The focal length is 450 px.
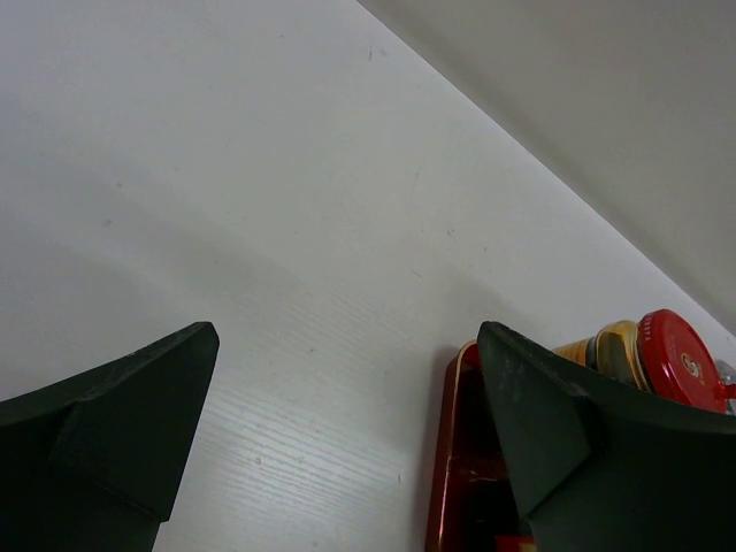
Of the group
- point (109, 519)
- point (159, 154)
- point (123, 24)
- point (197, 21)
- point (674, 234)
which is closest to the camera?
point (109, 519)

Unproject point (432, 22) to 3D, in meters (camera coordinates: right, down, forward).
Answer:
(0.081, -0.285, 0.488)

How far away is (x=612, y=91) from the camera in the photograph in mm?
494

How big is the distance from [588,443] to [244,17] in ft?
1.259

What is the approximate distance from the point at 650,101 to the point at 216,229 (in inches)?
19.53

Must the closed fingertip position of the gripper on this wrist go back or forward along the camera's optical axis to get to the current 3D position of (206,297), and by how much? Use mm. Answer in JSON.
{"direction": "forward", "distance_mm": 95}

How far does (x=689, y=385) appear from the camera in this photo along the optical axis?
21.8 cm

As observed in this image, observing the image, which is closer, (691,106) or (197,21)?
(197,21)

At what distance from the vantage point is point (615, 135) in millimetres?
532

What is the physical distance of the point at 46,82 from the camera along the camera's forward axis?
0.241 metres

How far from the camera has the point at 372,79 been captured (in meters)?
0.414

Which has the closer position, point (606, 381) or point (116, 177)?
point (606, 381)

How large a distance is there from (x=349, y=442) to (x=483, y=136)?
14.69 inches

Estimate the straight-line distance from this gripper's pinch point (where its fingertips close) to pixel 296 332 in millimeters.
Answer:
122

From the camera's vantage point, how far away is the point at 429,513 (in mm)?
268

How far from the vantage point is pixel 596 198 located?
1.981 ft

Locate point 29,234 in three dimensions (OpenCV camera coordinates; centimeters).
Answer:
(-15.5, -2.3, 20.8)

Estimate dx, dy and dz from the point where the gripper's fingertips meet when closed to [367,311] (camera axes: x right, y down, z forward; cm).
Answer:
(1.0, 0.3, 15.4)

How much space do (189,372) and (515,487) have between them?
0.313 feet

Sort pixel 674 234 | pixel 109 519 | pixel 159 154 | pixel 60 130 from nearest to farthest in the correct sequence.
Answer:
pixel 109 519
pixel 60 130
pixel 159 154
pixel 674 234

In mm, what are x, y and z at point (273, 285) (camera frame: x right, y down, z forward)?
(-52, 2, 270)

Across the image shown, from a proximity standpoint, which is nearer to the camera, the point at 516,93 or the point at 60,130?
the point at 60,130

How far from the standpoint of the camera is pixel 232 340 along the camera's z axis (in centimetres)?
24.3

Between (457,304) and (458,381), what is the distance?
7.7 centimetres

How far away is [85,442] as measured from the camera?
0.269ft

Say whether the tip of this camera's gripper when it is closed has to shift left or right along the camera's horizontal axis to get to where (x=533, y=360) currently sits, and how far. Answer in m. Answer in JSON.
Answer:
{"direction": "right", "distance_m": 0.045}

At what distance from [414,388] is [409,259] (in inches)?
3.94
